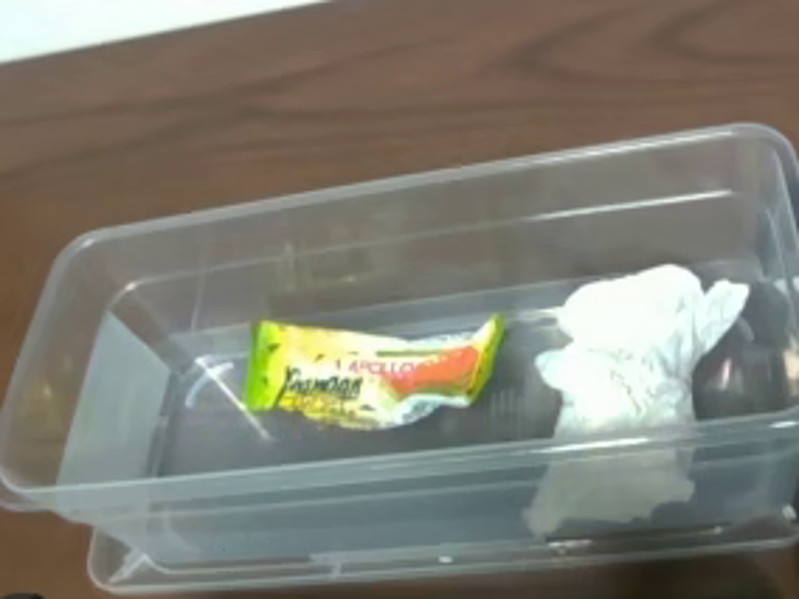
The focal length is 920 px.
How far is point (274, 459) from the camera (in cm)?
43.2
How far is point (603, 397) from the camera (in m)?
0.38
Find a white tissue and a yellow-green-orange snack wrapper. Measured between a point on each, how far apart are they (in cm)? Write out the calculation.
White tissue: at (645, 319), depth ≈ 39.5 cm
Yellow-green-orange snack wrapper: at (353, 381), depth ≈ 42.6 cm
Difference in the image plane ≈ 13.3 cm
Depth difference = 42.6 − 39.5 = 3.1 cm
Straight-line distance = √(difference in the image plane² + depth difference²) = √(13.3² + 3.1²) = 13.7 cm
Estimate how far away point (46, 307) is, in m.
0.39
